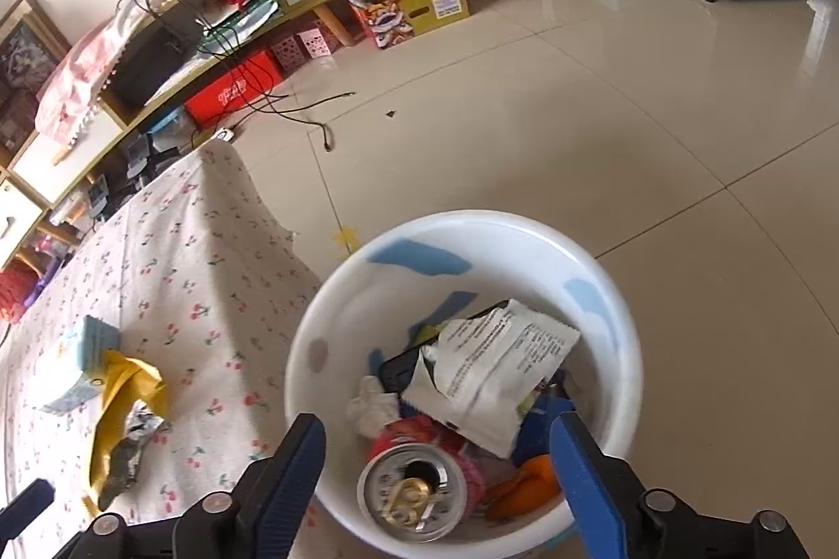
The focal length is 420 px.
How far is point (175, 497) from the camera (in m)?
0.192
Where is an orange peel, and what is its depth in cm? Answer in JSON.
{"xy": [524, 490], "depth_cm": 21.8}
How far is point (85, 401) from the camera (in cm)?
24.4
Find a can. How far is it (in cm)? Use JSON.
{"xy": [413, 494], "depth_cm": 17.3}
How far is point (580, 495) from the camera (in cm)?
8.5
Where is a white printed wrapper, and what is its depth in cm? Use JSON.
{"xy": [497, 366], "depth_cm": 23.9}
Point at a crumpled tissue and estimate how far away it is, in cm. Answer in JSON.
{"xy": [373, 409], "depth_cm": 26.0}
